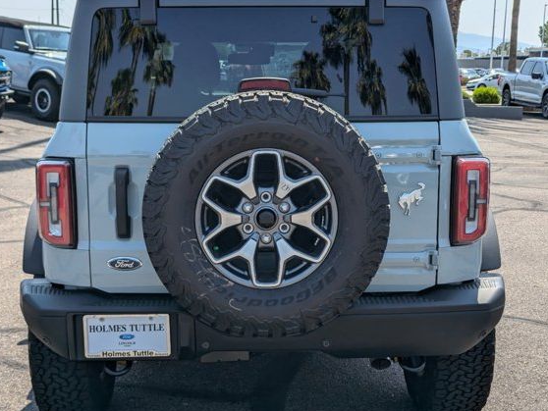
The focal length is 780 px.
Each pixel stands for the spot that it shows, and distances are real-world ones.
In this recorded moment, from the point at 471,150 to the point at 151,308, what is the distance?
1.42 meters

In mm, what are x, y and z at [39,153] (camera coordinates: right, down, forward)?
(-3775, -839, 12469)

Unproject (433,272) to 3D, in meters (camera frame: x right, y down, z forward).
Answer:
(0.65, 0.27, 3.17)

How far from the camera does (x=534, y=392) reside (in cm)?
397

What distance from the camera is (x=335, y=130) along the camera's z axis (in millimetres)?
2769

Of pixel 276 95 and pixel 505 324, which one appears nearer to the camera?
pixel 276 95

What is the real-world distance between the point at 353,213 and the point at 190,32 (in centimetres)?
106

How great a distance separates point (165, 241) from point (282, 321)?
51cm

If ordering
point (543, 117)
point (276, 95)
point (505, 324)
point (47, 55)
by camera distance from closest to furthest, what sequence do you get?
point (276, 95) < point (505, 324) < point (47, 55) < point (543, 117)

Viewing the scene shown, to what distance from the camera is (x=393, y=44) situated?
3.21 meters

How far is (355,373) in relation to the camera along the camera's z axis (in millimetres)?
4220

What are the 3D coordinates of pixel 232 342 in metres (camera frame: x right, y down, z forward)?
(-0.16, 0.53, 3.00)

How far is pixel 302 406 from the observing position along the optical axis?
375 centimetres

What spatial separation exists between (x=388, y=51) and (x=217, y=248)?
3.58 ft

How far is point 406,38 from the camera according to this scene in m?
3.22

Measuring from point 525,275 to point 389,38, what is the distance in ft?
11.7

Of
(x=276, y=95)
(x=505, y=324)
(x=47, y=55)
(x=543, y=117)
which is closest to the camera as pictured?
(x=276, y=95)

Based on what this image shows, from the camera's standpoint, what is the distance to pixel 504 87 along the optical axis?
27.2 meters

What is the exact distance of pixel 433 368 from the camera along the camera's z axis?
3.49 m

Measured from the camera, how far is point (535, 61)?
25274mm

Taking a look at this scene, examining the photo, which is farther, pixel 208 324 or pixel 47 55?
pixel 47 55

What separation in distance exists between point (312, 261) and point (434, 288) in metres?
0.67

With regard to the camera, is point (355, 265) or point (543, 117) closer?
point (355, 265)
